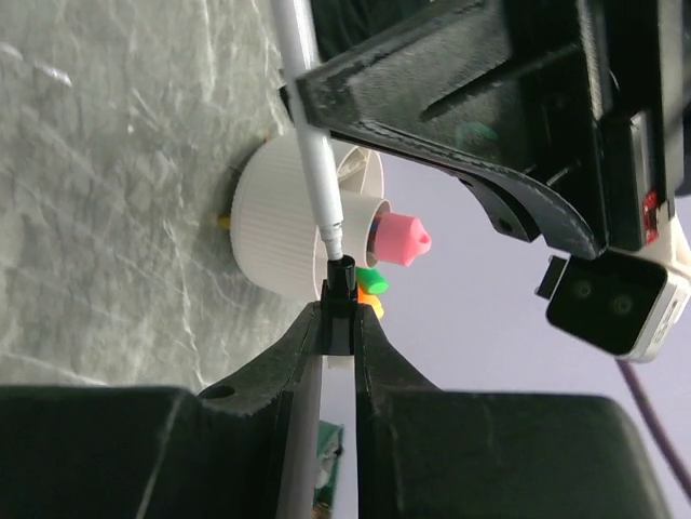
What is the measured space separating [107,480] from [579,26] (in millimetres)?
144

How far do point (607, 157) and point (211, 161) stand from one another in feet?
0.90

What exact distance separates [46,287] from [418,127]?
0.728ft

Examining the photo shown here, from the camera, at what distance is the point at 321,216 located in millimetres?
125

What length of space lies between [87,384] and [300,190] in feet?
0.63

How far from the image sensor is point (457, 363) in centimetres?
61.7

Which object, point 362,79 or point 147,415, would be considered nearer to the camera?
point 147,415

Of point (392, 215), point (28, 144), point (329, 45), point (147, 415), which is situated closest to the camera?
point (147, 415)

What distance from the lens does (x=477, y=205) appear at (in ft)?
2.08

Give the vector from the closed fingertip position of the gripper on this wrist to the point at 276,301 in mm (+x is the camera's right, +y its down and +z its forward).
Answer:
(-82, 31, 334)

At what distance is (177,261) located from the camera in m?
0.32

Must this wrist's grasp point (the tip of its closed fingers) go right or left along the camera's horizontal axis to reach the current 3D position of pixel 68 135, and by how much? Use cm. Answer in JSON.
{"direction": "left", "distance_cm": 14.5}

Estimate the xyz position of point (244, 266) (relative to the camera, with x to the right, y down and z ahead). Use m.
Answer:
(-0.092, 0.008, 0.359)

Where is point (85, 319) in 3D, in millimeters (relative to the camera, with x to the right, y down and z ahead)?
(-164, 38, 257)

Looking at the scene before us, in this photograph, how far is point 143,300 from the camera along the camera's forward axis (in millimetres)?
296

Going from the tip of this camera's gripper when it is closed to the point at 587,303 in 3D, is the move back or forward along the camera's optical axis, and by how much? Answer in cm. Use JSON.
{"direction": "forward", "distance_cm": 3.7}

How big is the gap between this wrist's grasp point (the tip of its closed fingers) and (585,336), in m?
0.11

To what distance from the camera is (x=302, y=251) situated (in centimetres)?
32.0

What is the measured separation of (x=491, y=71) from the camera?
128 millimetres

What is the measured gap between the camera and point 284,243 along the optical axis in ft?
1.06

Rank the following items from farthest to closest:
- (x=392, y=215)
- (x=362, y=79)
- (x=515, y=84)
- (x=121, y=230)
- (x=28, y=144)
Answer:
1. (x=392, y=215)
2. (x=121, y=230)
3. (x=28, y=144)
4. (x=515, y=84)
5. (x=362, y=79)

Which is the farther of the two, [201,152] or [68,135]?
[201,152]

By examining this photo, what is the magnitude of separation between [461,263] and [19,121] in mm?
542

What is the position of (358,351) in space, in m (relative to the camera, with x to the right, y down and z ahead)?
(0.001, 0.022, 0.099)

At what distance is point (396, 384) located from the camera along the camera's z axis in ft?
0.25

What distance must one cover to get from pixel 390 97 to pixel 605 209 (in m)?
0.09

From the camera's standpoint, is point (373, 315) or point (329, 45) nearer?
point (373, 315)
